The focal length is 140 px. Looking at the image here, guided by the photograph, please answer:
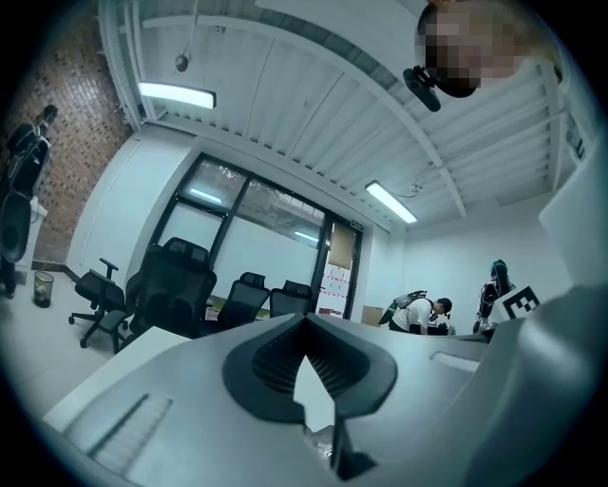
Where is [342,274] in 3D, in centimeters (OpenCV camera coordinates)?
(74.5, 61.8, 263.3)

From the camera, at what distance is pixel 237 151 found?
1.835 metres

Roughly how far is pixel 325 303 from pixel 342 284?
1.647 ft

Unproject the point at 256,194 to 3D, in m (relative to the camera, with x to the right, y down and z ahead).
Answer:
(-0.776, -0.780, 2.214)

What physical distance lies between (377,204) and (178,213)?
3413 mm

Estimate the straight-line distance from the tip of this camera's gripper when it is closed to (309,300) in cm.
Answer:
151.1

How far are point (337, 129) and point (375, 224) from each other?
79.77 inches

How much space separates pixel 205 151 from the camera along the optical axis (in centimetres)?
185.1

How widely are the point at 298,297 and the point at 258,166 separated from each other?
201.5cm

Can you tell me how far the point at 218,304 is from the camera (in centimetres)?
169.2

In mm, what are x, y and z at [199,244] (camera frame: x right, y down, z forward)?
(-1412, 40, 1706)

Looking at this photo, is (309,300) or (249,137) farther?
(249,137)

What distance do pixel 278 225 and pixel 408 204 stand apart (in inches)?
94.29

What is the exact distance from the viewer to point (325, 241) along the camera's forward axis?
260.6 cm

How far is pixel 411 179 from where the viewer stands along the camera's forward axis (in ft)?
5.794

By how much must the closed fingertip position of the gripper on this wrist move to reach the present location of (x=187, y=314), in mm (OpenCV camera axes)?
(-754, 414, 604)

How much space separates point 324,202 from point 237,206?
5.022 ft

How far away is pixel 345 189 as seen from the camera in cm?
248.4

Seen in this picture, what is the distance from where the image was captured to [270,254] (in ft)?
7.059

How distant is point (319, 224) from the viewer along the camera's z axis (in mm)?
2667

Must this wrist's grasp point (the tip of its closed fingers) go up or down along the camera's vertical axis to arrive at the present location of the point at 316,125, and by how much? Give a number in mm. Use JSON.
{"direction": "up", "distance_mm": 1506}

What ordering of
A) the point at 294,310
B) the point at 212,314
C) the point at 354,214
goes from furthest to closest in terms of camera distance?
the point at 354,214 > the point at 212,314 > the point at 294,310

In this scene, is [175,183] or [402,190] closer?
[175,183]

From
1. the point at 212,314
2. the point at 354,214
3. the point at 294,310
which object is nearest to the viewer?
the point at 294,310

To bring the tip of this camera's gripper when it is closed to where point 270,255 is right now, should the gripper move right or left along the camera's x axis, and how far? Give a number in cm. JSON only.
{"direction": "left", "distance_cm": 51.5}

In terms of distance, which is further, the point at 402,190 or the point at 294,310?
the point at 402,190

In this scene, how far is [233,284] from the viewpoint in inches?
63.07
